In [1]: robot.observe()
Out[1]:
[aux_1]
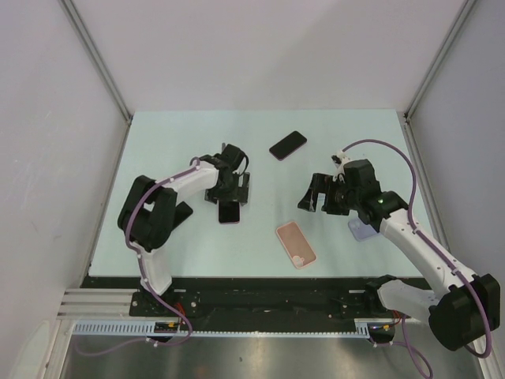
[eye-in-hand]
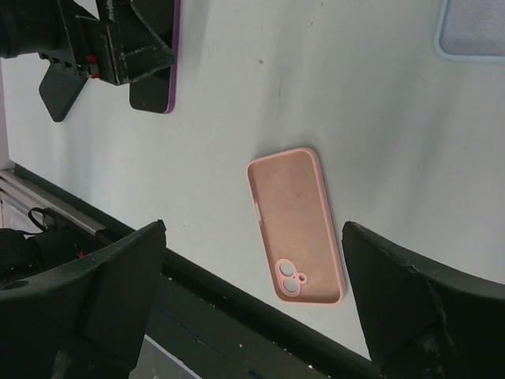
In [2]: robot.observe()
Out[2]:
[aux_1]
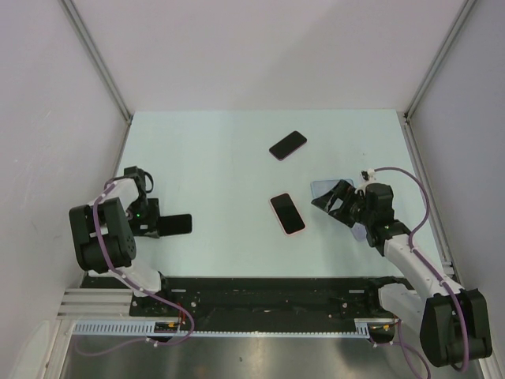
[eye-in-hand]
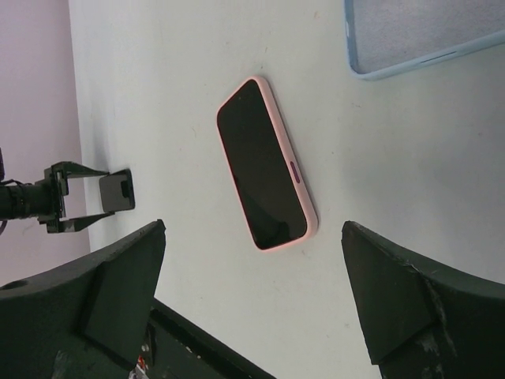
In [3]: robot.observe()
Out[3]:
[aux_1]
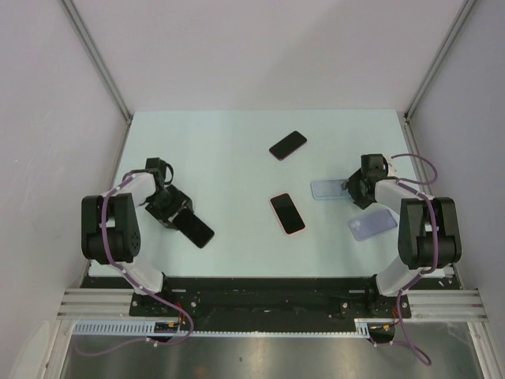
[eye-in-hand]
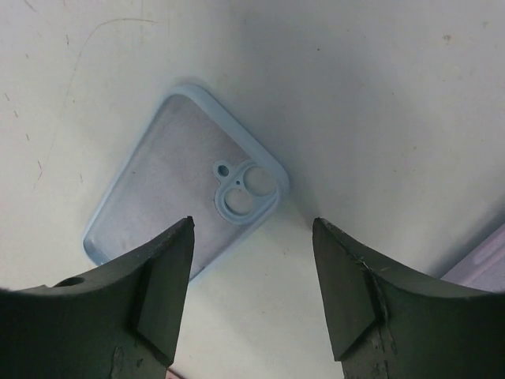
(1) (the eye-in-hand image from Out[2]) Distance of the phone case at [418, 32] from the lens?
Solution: 17.8 cm
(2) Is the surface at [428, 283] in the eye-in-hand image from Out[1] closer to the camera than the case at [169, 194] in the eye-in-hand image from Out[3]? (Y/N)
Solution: Y
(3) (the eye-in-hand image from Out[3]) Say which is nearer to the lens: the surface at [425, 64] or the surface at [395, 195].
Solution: The surface at [425, 64]
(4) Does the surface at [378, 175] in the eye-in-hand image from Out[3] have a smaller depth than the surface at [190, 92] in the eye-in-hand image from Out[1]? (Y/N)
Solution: Y
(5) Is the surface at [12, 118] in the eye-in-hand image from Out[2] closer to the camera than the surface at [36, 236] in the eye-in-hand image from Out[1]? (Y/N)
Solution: N
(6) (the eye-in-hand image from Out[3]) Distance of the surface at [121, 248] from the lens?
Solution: 21.2 cm
